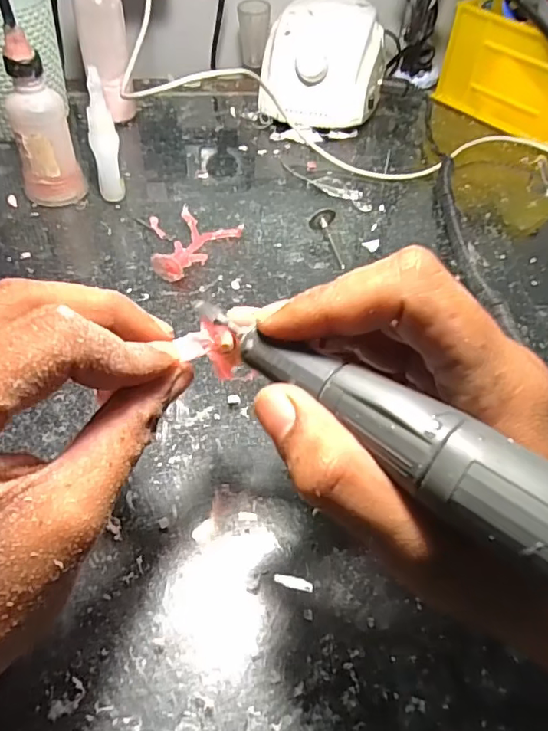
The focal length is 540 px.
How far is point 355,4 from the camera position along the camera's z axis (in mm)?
497

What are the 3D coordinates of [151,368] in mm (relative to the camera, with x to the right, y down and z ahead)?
(-39, 1, 171)

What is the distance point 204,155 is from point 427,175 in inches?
7.54

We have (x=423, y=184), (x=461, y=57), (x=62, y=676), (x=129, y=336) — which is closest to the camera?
(x=129, y=336)

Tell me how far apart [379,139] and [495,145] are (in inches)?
4.27

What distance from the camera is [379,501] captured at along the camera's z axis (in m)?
0.14

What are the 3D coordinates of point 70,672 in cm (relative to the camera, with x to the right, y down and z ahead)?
(-7.8, 11.7, 20.7)

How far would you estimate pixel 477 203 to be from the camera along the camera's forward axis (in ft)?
1.43

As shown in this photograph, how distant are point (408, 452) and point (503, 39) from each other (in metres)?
0.50

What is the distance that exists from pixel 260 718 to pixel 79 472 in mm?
123

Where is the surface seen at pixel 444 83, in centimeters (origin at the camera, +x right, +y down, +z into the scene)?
(17.1, -28.3, 53.7)

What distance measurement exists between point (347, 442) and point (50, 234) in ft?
1.03

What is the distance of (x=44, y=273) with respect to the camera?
35.3cm

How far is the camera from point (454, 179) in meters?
0.46

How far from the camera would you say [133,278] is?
1.161ft

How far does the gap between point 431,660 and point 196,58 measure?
566mm

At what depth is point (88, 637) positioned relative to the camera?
0.21m

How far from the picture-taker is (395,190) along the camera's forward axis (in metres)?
0.44

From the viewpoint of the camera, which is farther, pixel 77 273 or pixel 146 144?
pixel 146 144

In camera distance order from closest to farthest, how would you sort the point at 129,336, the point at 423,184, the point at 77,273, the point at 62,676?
the point at 129,336, the point at 62,676, the point at 77,273, the point at 423,184

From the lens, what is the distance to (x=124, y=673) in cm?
20.8

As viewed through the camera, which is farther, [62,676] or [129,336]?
[62,676]
